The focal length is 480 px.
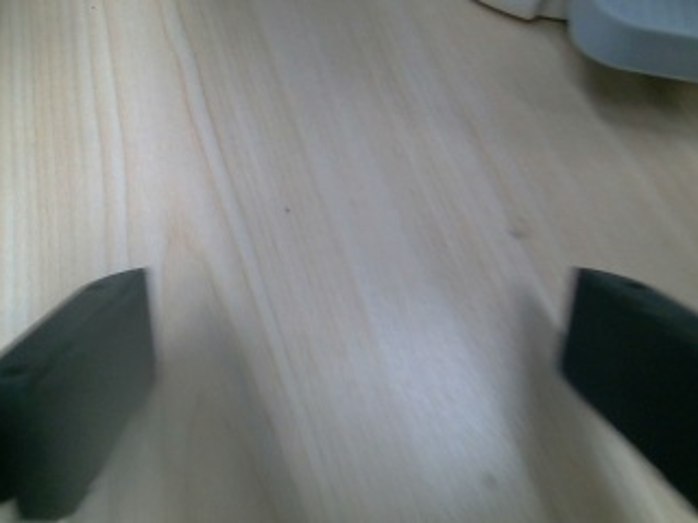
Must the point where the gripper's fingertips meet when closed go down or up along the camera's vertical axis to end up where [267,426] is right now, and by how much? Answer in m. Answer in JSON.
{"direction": "down", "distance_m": 0.027}

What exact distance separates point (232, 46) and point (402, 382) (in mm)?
108

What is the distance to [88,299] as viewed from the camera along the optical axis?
0.072 m

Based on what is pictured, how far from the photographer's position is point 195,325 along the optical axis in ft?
0.334

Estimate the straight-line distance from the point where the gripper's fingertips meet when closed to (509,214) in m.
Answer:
0.043

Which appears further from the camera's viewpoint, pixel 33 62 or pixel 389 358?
pixel 33 62

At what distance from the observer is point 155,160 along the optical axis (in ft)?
0.394

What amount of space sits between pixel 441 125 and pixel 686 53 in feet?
0.177

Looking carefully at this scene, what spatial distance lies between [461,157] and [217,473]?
94mm

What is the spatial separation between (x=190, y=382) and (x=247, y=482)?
0.91 inches

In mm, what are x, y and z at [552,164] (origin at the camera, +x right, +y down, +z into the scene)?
(53, -25, 126)

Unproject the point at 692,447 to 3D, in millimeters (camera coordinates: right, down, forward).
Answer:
(44, 24, 64)

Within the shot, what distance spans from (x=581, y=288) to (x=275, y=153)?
0.078 metres

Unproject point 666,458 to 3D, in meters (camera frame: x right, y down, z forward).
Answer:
(0.043, 0.027, 0.068)

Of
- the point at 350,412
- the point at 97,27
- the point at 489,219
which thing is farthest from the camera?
the point at 97,27

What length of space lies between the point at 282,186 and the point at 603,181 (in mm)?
81

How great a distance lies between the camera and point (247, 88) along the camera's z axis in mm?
133

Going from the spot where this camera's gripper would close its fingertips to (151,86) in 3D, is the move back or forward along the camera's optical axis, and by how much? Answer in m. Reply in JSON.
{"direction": "forward", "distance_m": 0.018}

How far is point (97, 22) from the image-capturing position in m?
0.141

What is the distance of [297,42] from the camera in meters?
0.141

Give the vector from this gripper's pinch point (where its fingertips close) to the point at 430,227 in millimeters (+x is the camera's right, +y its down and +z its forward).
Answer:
(19, -14, 3)

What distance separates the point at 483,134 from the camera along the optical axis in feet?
0.425

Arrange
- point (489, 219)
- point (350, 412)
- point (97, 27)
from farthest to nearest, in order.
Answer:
point (97, 27) → point (489, 219) → point (350, 412)

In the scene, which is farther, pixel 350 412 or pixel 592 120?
pixel 592 120

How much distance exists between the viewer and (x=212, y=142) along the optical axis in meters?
0.124

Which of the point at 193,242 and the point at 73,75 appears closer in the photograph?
the point at 193,242

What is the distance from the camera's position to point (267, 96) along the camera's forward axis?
5.17 inches
